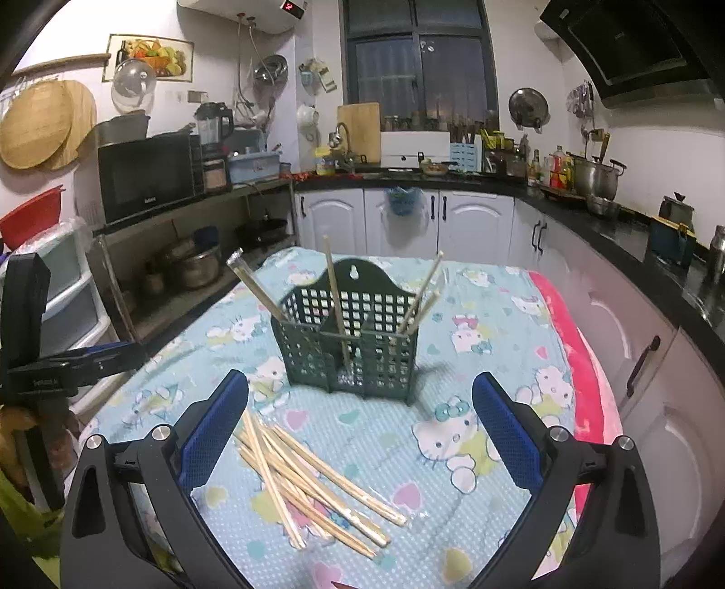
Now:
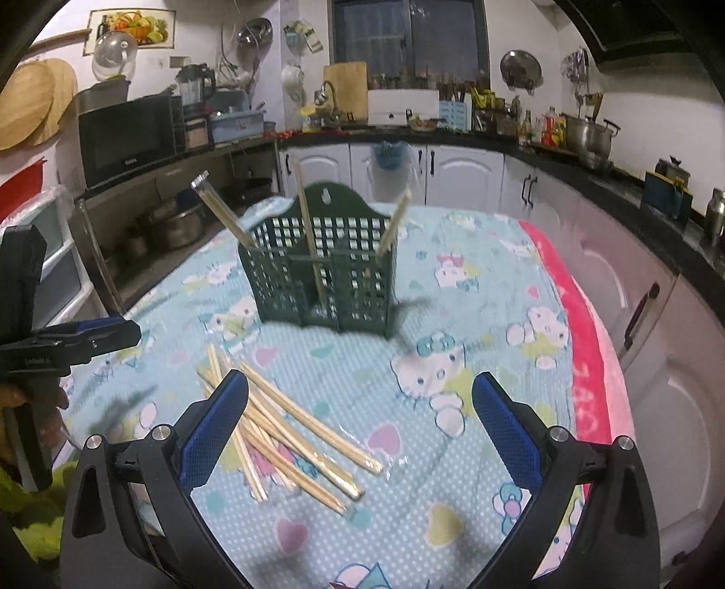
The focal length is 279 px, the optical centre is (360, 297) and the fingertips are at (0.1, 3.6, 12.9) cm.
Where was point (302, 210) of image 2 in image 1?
[331, 285]
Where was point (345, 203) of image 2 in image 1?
[372, 279]
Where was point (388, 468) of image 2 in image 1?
[410, 520]
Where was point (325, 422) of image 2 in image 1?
[355, 482]
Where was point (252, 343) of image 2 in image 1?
[282, 406]
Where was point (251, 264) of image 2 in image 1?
[284, 337]
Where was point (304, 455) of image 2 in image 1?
[337, 510]
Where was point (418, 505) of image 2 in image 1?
[435, 550]
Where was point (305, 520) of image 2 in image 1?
[339, 564]
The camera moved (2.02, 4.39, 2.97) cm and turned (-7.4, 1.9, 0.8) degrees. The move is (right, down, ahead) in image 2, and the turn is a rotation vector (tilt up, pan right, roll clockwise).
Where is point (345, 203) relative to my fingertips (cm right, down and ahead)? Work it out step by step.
Same point in image 1: (372, 279)
Lens distortion: too large to triangulate
Depth by eye ≈ 31.7 cm
Right of the camera ≈ -1.7 cm
Down from the camera ≈ -11.2 cm
From the fingertips = (right, down, depth) - fingertips = (-1.7, -11.2, 31.7) - (0.1, 3.6, 12.9) = (-1.8, -14.8, 18.8) cm
Would the fingertips close on that exact spot? no
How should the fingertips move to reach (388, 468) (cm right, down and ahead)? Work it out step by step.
Same point in image 1: (410, 520)
Lens distortion: too large to triangulate
Depth by eye ≈ 19.4 cm
Right of the camera ≈ 2.3 cm
Down from the camera ≈ 13.8 cm
From the fingertips = (right, down, depth) - fingertips = (2.3, 13.8, 19.4) - (0.1, 3.6, 12.9) = (2.2, 10.2, 6.5) cm
Would the fingertips close on that exact spot? no
